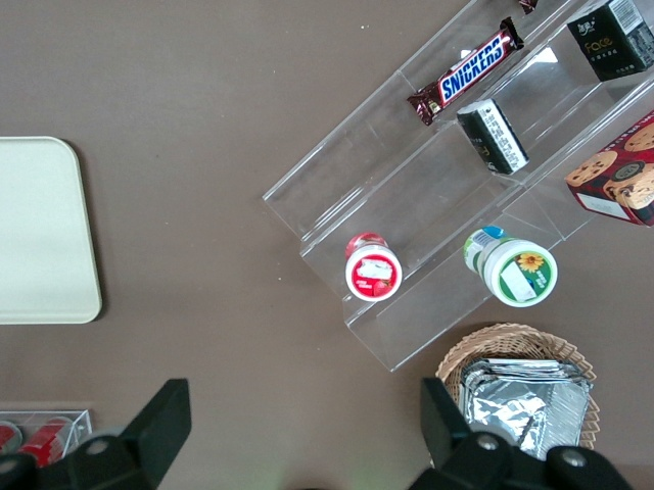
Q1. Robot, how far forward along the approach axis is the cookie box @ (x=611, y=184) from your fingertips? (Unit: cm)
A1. Still 17.9 cm.

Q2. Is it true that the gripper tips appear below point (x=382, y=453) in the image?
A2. No.

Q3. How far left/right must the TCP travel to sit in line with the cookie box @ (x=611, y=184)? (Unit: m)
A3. Maybe 0.239 m right.

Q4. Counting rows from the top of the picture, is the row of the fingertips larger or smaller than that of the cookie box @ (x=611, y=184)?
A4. The row number is larger for the fingertips.

